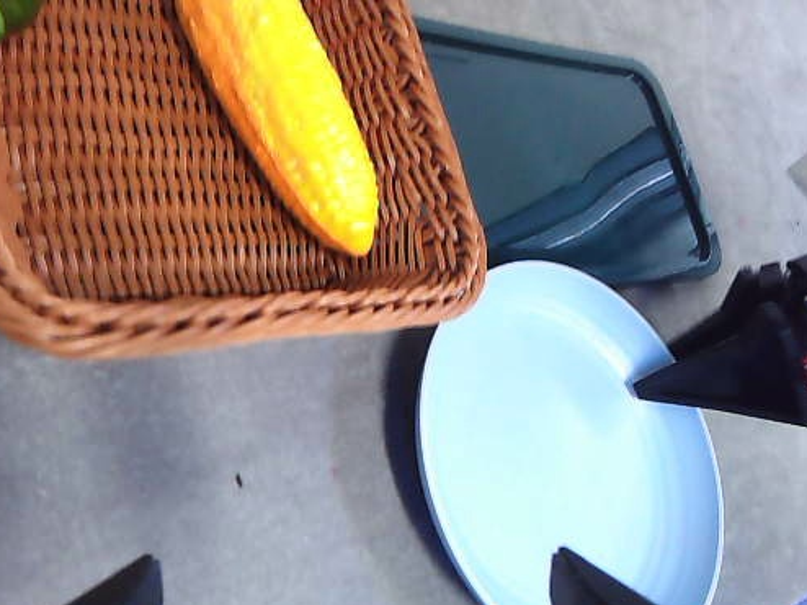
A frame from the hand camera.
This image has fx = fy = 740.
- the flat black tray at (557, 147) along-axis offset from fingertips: 38.3 centimetres
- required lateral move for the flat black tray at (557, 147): right
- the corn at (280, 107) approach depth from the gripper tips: 20.9 centimetres
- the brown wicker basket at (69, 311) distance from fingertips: 12.9 centimetres
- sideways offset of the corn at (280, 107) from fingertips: left: 3.2 centimetres
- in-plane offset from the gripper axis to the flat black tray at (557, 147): right: 12.3 centimetres; up: 5.2 centimetres
